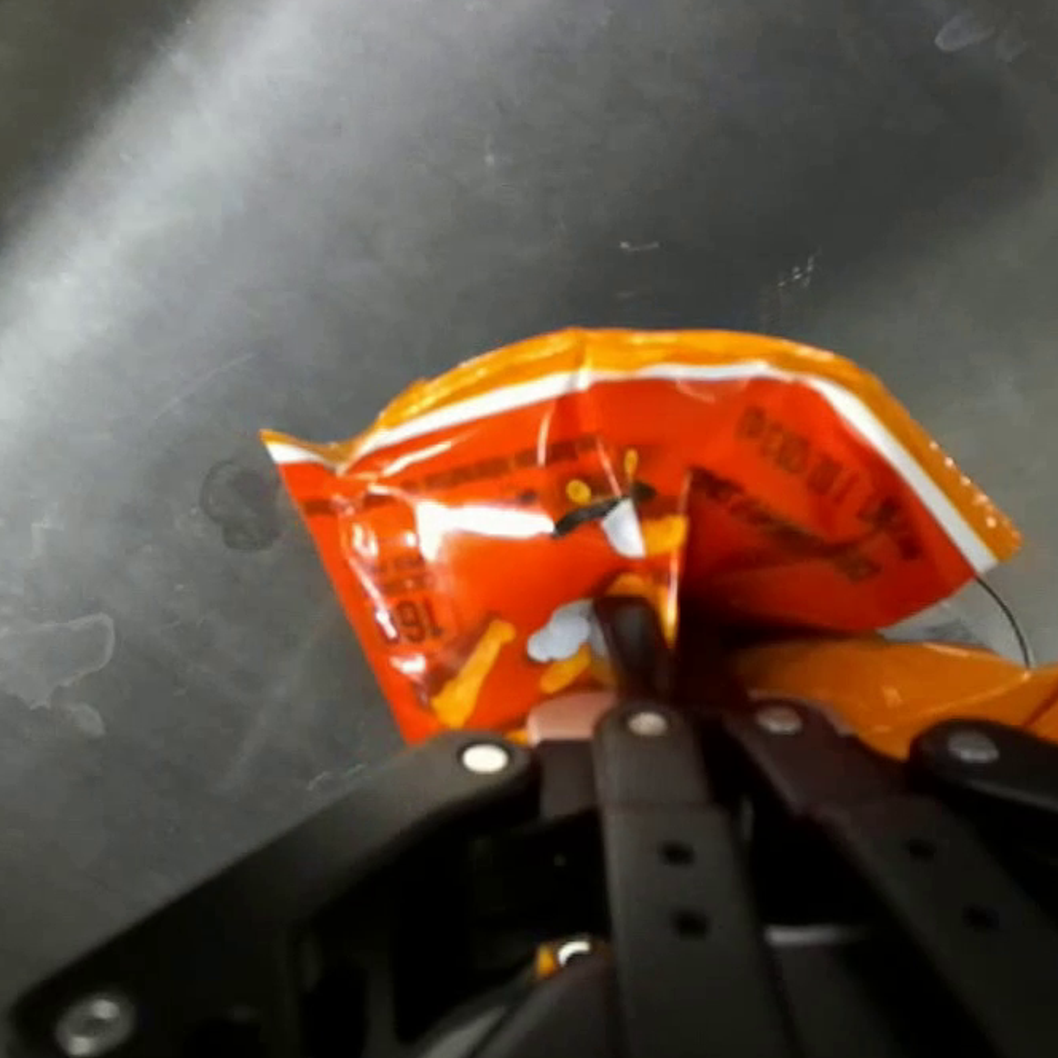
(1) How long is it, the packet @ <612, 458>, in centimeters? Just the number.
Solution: 8.1
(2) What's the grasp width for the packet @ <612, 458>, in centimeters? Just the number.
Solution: 3.9
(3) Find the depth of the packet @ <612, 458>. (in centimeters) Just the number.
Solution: 14.8
